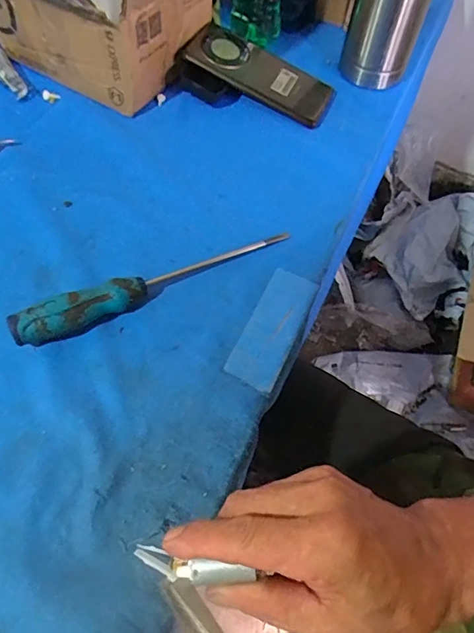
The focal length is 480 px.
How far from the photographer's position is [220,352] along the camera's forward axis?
390 mm

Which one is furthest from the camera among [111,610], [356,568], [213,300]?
[213,300]

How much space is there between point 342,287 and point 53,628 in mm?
838

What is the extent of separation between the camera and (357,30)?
1.781ft

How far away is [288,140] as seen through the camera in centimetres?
52.0

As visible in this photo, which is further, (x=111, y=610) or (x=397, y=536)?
(x=111, y=610)

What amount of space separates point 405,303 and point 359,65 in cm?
60.6

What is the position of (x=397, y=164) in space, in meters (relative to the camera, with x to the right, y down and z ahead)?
(0.312, -0.294, 0.936)

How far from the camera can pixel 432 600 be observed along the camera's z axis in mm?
235

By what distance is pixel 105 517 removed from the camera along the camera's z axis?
32.4cm

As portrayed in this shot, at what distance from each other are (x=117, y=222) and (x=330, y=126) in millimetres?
263

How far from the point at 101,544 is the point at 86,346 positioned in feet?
0.486

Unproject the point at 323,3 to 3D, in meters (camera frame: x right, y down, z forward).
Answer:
(0.119, -0.427, 0.659)

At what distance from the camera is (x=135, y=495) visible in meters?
0.332

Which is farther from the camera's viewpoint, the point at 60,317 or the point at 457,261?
the point at 457,261

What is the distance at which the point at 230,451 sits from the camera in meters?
0.349

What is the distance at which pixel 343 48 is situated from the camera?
57.9 cm

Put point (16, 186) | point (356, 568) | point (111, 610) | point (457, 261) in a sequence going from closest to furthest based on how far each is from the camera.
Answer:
point (356, 568) → point (111, 610) → point (16, 186) → point (457, 261)

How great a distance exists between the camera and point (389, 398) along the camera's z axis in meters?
1.031

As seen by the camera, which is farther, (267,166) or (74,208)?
(267,166)

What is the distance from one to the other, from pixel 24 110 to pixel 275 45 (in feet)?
1.022

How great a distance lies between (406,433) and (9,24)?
59.6 centimetres

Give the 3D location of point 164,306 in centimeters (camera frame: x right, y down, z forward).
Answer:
(-6.1, -0.8, 41.0)
